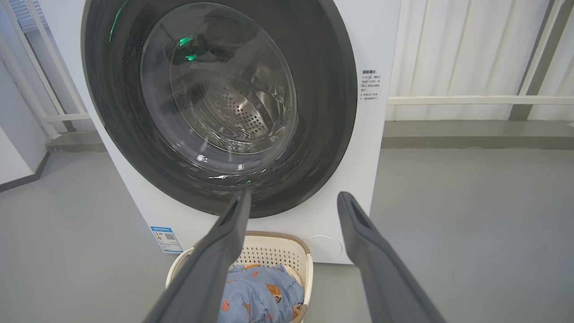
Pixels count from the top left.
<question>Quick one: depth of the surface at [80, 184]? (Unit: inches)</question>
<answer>About 41.5 inches.</answer>
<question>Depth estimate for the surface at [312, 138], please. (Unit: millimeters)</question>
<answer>About 373 millimeters.</answer>
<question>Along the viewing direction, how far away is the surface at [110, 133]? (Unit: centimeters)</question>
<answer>About 42.8 centimeters.</answer>
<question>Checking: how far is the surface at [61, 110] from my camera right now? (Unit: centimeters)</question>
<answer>About 133.4 centimeters.</answer>
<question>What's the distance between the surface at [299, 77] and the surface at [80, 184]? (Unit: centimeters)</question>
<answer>About 126.6 centimeters.</answer>
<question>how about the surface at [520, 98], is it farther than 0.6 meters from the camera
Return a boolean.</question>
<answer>True</answer>
